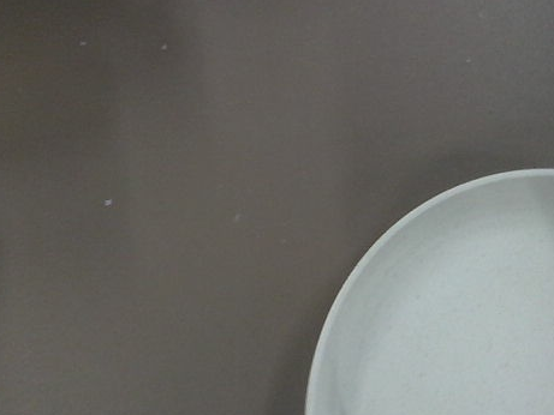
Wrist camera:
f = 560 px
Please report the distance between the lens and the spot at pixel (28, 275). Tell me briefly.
Roughly 25.1 cm from the viewpoint.
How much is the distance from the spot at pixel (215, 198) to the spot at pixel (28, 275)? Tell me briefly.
Approximately 9.0 cm.
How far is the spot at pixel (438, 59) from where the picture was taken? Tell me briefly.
About 26.2 cm.
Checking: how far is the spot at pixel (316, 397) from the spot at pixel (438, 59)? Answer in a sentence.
It's about 16.2 cm.
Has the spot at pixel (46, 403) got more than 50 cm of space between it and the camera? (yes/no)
no
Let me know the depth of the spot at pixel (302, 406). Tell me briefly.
24.8 cm or so.
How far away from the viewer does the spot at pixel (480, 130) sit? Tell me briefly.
25.9 cm from the camera.
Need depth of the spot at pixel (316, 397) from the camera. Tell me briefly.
Close to 22.7 cm.
